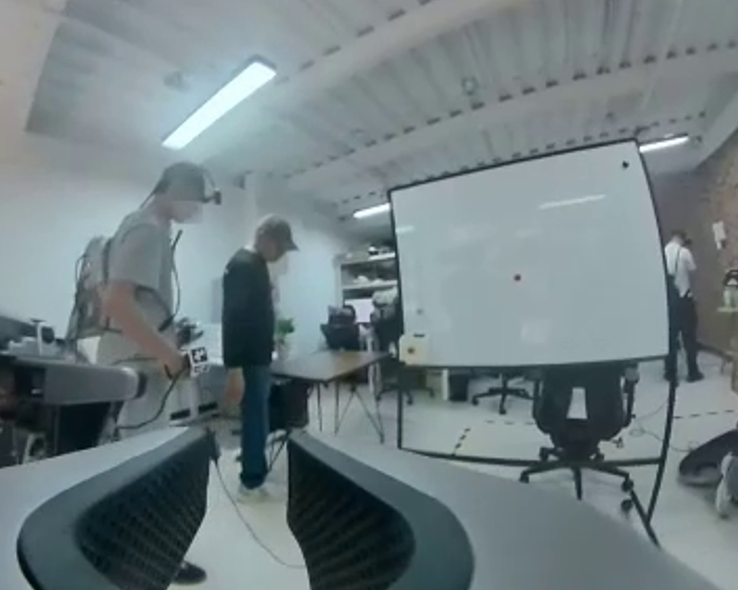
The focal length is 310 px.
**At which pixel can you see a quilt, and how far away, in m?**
I don't see the quilt anywhere in the frame.

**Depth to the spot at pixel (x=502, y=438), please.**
2.80 m.

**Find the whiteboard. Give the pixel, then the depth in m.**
(x=536, y=260), 1.48 m

